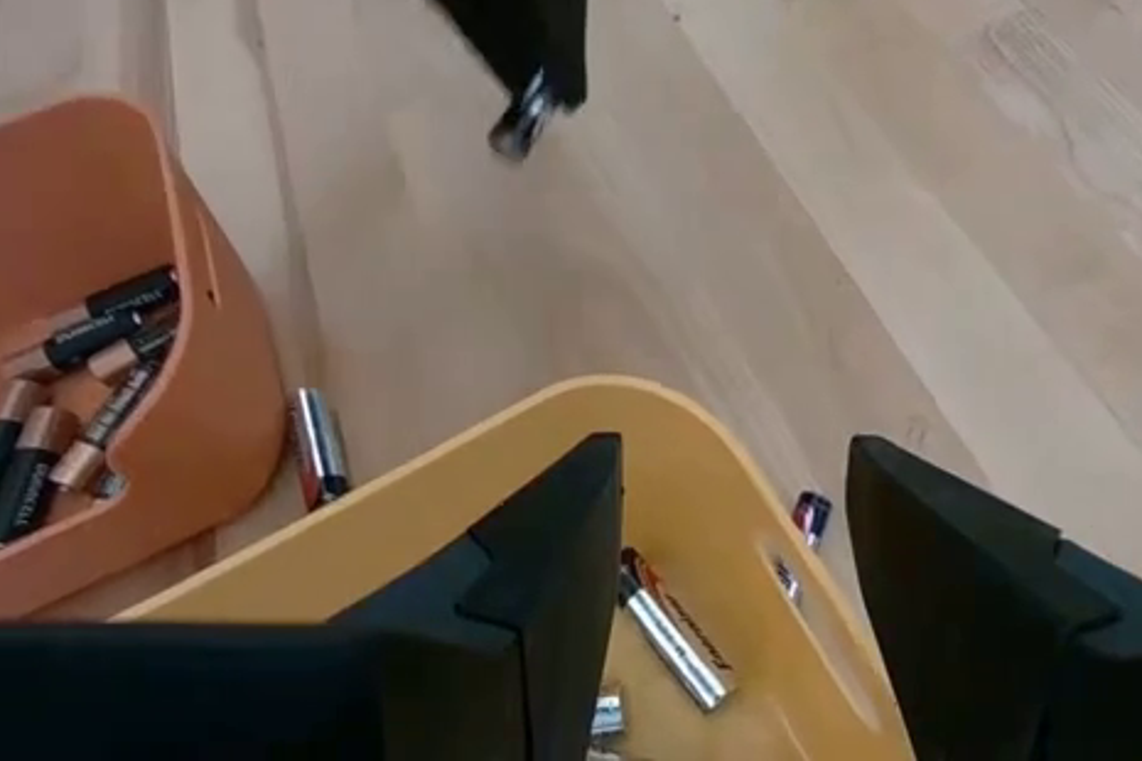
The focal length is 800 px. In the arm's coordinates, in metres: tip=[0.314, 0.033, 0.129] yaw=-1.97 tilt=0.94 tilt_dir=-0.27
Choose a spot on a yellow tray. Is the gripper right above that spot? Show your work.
Yellow tray: at (811, 710)
Where the gripper would land: (778, 592)
Offset right in the picture ≈ 0.004 m
Offset up in the picture ≈ -0.019 m
Picture right, in the arm's axes = (cos(yaw), sin(yaw)) = (cos(-1.97), sin(-1.97)) = (-0.389, -0.921)
Picture up, in the arm's axes = (-sin(yaw), cos(yaw)) = (0.921, -0.389)
Move = offset right × picture right + offset up × picture up = 0.004 × (-0.389, -0.921) + (-0.019) × (0.921, -0.389) = (-0.019, 0.004) m
Target = tip + move = (0.314, 0.033) + (-0.019, 0.004) = (0.295, 0.037) m
Distance to move = √((-0.019)² + 0.004²) = 0.019 m
Lined up (within 0.02 m)? 0.019 < 0.02, so yes
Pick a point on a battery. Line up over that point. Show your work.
Battery: at (686, 649)
Where the gripper would land: (778, 592)
Offset right in the picture ≈ -0.030 m
Offset up in the picture ≈ -0.002 m
Picture right, in the arm's axes = (cos(yaw), sin(yaw)) = (cos(-1.97), sin(-1.97)) = (-0.389, -0.921)
Picture up, in the arm's axes = (-sin(yaw), cos(yaw)) = (0.921, -0.389)
Move = offset right × picture right + offset up × picture up = -0.030 × (-0.389, -0.921) + (-0.002) × (0.921, -0.389) = (0.010, 0.028) m
Target = tip + move = (0.314, 0.033) + (0.010, 0.028) = (0.324, 0.061) m
Distance to move = √(0.010² + 0.028²) = 0.030 m
Lined up before the move (within 0.02 m)? 0.030 ≥ 0.02, so no
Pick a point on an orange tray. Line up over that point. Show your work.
Orange tray: at (47, 207)
Where the gripper would land: (778, 592)
Offset right in the picture ≈ -0.251 m
Offset up in the picture ≈ 0.143 m
Picture right, in the arm's axes = (cos(yaw), sin(yaw)) = (cos(-1.97), sin(-1.97)) = (-0.389, -0.921)
Picture up, in the arm's axes = (-sin(yaw), cos(yaw)) = (0.921, -0.389)
Move = offset right × picture right + offset up × picture up = -0.251 × (-0.389, -0.921) + 0.143 × (0.921, -0.389) = (0.229, 0.176) m
Target = tip + move = (0.314, 0.033) + (0.229, 0.176) = (0.543, 0.209) m
Distance to move = √(0.229² + 0.176²) = 0.289 m
Lined up before the move (within 0.02 m)? 0.289 ≥ 0.02, so no
